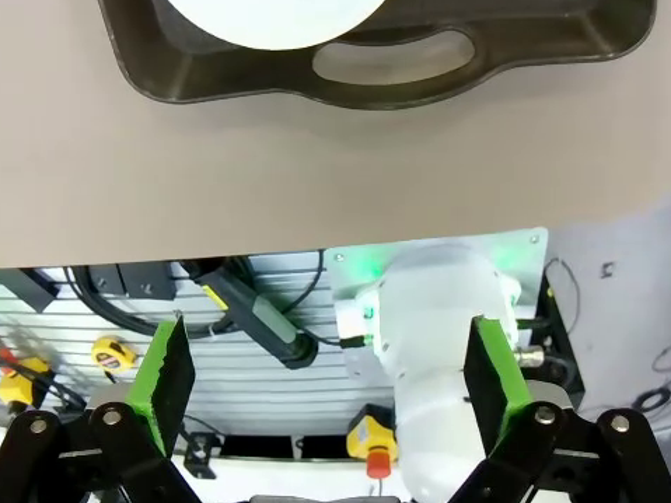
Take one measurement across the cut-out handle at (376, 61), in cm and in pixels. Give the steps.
True size: about 8.5 cm
Opposite edges: (314, 68), (474, 52)
Size in the image = sqrt((474 - 314)^2 + (68 - 52)^2) = 161 px
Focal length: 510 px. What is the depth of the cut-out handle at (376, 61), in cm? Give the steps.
Distance from the camera = focal length * true size / size in the image = 510 * 8.5 / 161 = 26.9 cm
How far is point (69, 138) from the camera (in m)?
0.311
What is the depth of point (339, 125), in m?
0.297
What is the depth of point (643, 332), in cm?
179.3
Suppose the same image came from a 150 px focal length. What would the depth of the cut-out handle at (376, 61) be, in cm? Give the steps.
Distance from the camera = focal length * true size / size in the image = 150 * 8.5 / 161 = 7.9 cm
